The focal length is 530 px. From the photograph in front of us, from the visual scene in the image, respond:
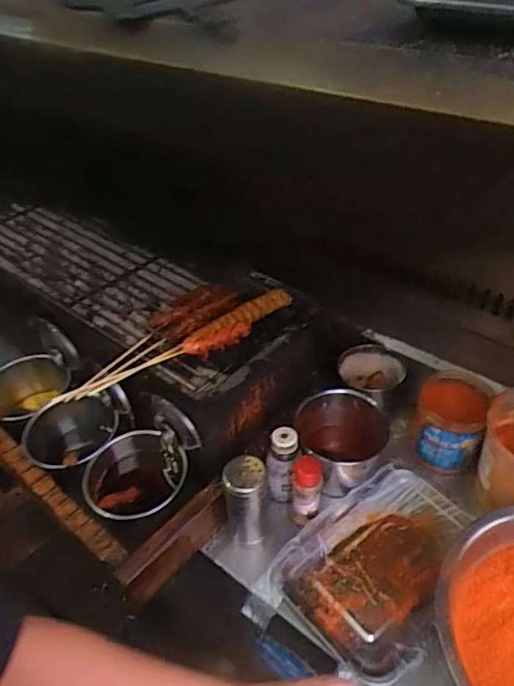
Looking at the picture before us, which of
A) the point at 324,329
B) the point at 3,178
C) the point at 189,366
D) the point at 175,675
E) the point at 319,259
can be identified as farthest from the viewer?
the point at 3,178

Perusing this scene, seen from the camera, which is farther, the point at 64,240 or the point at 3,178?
the point at 3,178

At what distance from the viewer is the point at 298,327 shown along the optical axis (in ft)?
2.698

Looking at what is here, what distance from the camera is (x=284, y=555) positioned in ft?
2.584

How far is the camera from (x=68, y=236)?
1.081 m

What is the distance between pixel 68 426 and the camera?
3.193 feet

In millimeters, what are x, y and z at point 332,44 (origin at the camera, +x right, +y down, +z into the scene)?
(58, -232, 413)

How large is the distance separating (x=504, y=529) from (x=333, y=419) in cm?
31.9

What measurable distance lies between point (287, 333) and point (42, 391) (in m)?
0.553

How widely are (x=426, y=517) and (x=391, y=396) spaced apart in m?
0.339

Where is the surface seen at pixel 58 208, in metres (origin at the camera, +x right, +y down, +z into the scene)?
(-0.441, -0.299, 1.180)

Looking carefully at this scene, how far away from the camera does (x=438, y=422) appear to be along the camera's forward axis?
0.855 meters

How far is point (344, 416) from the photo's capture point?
0.957m

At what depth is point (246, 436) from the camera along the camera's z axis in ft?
3.040

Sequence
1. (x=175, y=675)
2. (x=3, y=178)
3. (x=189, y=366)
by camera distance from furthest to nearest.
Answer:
(x=3, y=178) → (x=189, y=366) → (x=175, y=675)

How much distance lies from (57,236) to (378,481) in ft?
2.574

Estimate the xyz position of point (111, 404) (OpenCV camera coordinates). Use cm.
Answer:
(-25.3, 10.7, 92.9)

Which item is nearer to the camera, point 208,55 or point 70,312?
point 208,55

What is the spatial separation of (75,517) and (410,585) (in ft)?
1.644

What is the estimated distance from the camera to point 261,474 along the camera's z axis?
2.453 ft

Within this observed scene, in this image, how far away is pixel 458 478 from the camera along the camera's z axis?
91.8 cm

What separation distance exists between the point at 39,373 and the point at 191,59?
2.548ft
